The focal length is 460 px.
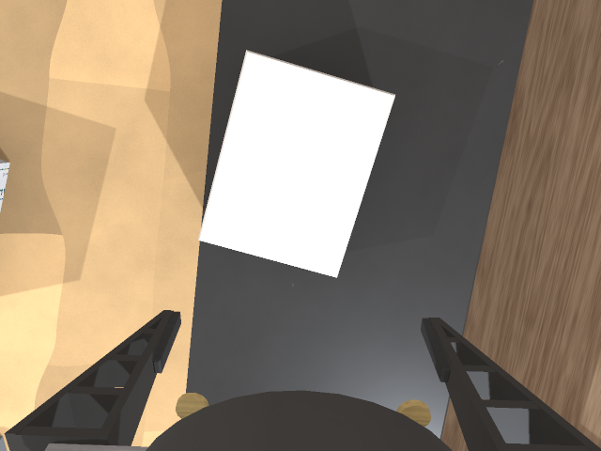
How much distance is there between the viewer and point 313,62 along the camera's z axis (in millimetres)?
263

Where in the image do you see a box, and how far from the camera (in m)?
[294,163], 0.229 m

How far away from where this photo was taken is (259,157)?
22.7cm

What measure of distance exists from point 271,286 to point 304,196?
0.259 ft

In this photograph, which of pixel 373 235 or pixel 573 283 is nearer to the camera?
pixel 373 235

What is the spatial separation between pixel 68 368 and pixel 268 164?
0.632 ft

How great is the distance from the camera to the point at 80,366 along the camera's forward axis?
11.52 inches

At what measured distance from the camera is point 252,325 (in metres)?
0.293

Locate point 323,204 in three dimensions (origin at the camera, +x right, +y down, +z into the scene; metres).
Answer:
(0.011, -0.011, 0.233)

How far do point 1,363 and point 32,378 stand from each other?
2.2 centimetres

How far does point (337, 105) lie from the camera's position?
0.224 metres

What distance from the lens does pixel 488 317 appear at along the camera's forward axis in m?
0.696

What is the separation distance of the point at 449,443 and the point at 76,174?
0.746m

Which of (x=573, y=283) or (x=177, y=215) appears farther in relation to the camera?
(x=573, y=283)

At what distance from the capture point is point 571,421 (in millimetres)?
498

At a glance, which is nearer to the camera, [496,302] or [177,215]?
[177,215]

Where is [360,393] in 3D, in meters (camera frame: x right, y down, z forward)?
(0.039, 0.110, 0.306)

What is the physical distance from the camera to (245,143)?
22.6 cm
